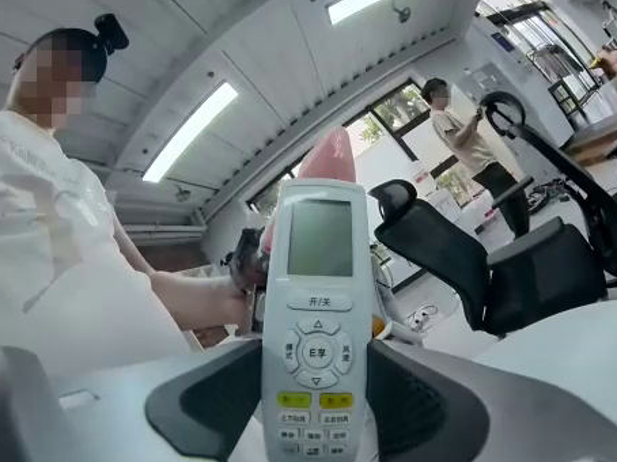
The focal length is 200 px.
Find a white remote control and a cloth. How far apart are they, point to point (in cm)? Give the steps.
White remote control: pixel (317, 320), depth ≈ 9.0 cm
Cloth: pixel (329, 156), depth ≈ 13.1 cm
Difference in the image plane ≈ 9.3 cm
Depth difference = 13.1 − 9.0 = 4.1 cm
Distance = √(difference in the image plane² + depth difference²) = √(9.3² + 4.1²) = 10.2 cm
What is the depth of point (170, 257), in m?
2.843
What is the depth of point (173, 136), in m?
1.496
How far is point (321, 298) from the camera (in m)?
0.091
